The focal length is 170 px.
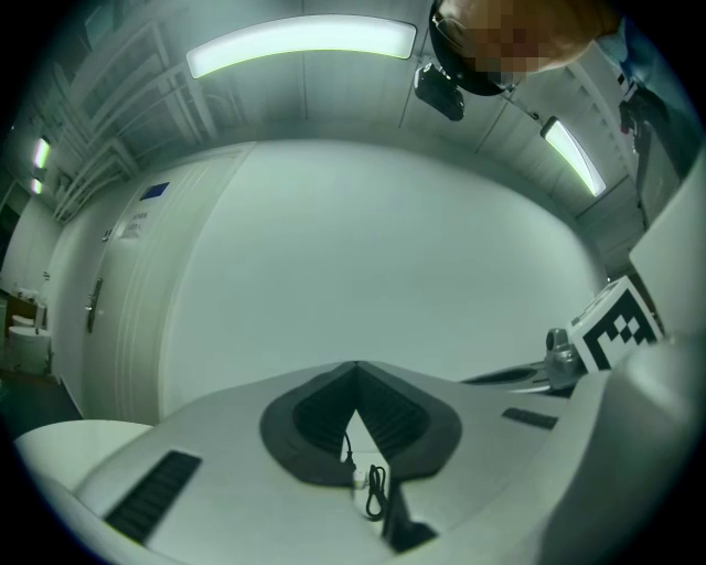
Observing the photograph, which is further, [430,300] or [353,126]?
[353,126]

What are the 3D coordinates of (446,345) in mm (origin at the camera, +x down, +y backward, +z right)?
(183, -417, 257)

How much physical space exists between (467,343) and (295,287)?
1.706 feet

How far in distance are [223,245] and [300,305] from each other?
1.050 feet

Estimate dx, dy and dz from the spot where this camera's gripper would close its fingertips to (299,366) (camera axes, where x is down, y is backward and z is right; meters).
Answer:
(0.156, -0.259, -0.143)

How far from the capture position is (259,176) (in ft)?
1.74

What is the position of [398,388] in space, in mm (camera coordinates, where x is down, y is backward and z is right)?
(50, -68, 20)

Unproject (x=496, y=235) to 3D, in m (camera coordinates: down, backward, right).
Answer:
(-0.196, -0.576, 0.611)

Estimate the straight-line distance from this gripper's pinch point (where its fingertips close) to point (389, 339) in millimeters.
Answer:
326

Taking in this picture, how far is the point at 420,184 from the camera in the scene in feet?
1.97

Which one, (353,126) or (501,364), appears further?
(353,126)

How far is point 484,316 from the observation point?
0.46 metres

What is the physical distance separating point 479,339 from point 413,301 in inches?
10.10

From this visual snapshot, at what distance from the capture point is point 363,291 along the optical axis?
0.44m

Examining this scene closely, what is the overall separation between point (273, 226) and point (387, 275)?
376 millimetres

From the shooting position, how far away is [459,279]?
19.04 inches

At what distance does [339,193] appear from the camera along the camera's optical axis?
1.752ft

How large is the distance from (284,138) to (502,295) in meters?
1.16

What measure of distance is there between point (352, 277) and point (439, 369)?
1.149ft

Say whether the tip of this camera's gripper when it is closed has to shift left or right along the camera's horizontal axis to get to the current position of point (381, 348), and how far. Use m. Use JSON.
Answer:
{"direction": "right", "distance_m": 0.059}

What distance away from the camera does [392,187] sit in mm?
572

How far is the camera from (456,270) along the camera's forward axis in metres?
0.49

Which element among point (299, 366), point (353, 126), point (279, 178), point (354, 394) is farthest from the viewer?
point (353, 126)

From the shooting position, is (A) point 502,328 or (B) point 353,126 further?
(B) point 353,126

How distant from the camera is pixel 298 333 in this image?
391 mm

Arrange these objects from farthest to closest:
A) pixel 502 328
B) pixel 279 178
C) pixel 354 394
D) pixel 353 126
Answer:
pixel 353 126 → pixel 279 178 → pixel 502 328 → pixel 354 394

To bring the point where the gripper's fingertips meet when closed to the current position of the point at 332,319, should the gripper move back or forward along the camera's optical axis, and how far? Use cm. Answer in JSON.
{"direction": "forward", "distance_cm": 30.1}
